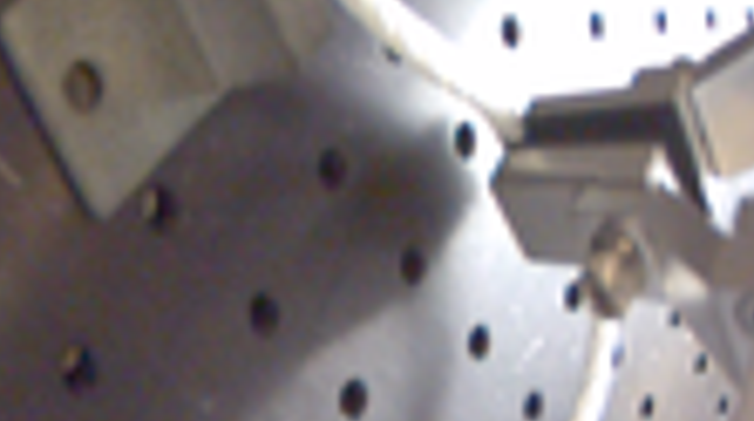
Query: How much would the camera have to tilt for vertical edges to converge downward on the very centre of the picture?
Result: ~37°
